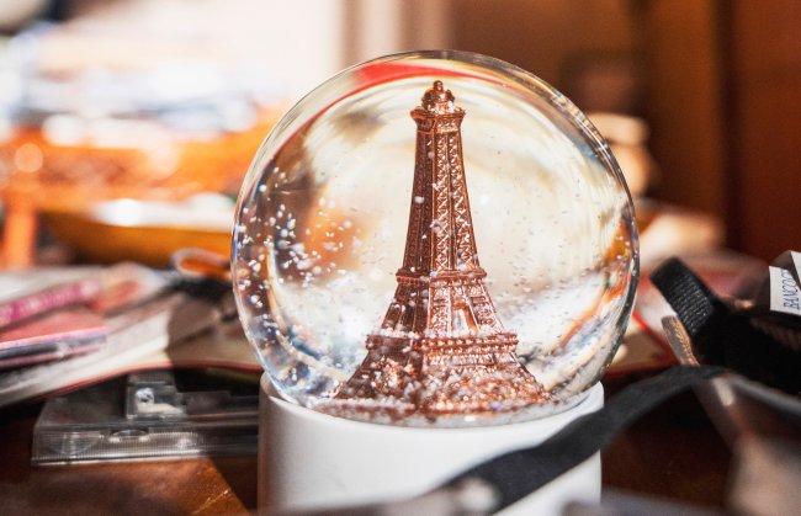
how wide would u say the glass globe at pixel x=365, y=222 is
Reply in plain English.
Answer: 7.7 centimetres, roughly.
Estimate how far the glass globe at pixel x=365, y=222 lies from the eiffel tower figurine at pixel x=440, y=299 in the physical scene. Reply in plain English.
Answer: roughly 2.1 centimetres
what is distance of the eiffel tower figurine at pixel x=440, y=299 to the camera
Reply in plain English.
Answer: Roughly 24.4 centimetres from the viewpoint.
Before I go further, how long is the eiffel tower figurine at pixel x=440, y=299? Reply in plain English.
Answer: Roughly 6.3 centimetres.
